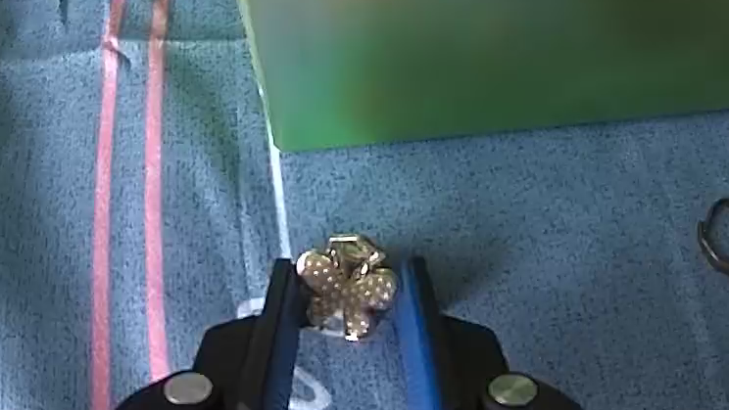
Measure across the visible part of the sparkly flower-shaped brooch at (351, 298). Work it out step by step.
Real size ≈ 2.4 cm
Endpoints: (337, 235), (361, 338)
Size in the image = √((361 - 337)² + (338 - 235)²) = 106 px
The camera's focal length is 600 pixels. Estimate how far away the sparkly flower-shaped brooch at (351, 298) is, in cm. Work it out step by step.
Distance = focal length × real size / size in the image = 600 × 2.4 / 106 = 13.6 cm
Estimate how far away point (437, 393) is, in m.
0.078
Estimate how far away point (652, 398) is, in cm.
11.3
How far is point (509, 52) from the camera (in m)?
0.119
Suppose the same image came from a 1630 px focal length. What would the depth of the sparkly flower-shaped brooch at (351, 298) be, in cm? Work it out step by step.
Distance = focal length × real size / size in the image = 1630 × 2.4 / 106 = 36.9 cm
